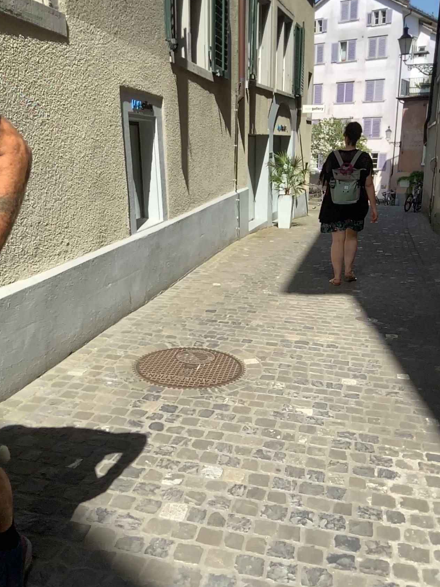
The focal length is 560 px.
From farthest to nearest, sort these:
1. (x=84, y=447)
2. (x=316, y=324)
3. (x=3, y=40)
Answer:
(x=316, y=324) → (x=3, y=40) → (x=84, y=447)

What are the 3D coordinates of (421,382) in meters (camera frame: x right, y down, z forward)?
(1.23, 0.54, 3.40)

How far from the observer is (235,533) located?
6.52 ft

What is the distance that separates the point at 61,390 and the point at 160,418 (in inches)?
26.1

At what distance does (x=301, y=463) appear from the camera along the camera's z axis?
2453 mm

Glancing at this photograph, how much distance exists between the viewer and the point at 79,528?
78.3 inches

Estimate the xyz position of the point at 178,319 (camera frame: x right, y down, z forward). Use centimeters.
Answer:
(-34, 21, 450)

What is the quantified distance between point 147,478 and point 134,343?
1.71 metres

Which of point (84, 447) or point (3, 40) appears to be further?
point (3, 40)

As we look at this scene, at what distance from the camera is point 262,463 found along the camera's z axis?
244 cm

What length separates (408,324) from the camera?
14.8 feet

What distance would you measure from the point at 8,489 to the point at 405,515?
1.45 metres

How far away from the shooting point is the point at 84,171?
3.88 meters

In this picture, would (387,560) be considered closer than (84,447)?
Yes

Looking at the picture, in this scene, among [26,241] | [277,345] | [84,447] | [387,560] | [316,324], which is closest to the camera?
[387,560]

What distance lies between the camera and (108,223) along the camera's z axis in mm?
4322

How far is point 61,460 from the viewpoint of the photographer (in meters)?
2.39

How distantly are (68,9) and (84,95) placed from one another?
528mm

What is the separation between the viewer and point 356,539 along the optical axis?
1981 millimetres

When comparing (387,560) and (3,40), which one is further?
(3,40)

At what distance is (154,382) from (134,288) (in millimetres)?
1704

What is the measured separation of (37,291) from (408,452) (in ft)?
7.07

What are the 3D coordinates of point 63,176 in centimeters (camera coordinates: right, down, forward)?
(-101, -76, 361)
